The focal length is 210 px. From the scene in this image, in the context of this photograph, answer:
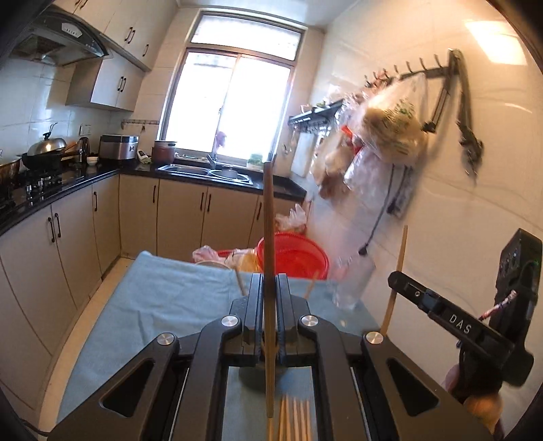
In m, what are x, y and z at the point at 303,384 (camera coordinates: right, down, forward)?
(0.064, 0.300, 0.307)

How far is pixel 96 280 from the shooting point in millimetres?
1058

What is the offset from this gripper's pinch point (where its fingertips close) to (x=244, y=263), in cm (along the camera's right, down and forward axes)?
(-11.3, 13.2, 79.8)

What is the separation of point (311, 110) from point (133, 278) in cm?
137.3

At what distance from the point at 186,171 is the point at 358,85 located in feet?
4.460

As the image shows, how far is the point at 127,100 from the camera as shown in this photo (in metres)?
1.299

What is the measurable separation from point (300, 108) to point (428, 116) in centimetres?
154.8

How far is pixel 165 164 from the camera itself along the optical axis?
1.605 metres

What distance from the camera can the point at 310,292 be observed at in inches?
23.44

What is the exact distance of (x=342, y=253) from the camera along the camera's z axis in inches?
37.75

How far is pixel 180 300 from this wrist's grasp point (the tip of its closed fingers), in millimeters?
397

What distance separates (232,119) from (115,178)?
118.7cm

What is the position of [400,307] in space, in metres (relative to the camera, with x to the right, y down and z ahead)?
(0.429, 0.269, 0.553)

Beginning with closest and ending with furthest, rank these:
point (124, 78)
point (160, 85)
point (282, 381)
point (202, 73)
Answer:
point (282, 381) < point (124, 78) < point (160, 85) < point (202, 73)

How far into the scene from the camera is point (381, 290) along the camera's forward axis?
2.159ft

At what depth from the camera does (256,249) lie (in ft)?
3.025

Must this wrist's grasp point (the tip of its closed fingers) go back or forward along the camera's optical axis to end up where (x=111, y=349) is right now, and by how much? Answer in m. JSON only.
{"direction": "forward", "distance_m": 0.114}

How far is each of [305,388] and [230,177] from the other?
4.915ft

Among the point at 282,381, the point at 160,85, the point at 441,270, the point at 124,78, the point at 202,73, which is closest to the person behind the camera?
the point at 282,381

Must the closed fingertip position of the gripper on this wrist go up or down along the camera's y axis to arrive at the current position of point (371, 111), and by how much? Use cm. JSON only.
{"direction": "up", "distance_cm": 38.5}

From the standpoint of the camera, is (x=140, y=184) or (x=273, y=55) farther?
(x=273, y=55)

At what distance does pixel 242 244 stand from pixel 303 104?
1.432 m

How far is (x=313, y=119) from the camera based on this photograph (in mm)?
1374

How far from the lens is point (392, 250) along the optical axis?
0.649m

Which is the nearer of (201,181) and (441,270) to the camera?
(441,270)

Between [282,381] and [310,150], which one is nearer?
[282,381]

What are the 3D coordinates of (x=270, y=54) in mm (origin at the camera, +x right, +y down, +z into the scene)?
(3, -1734, 1582)
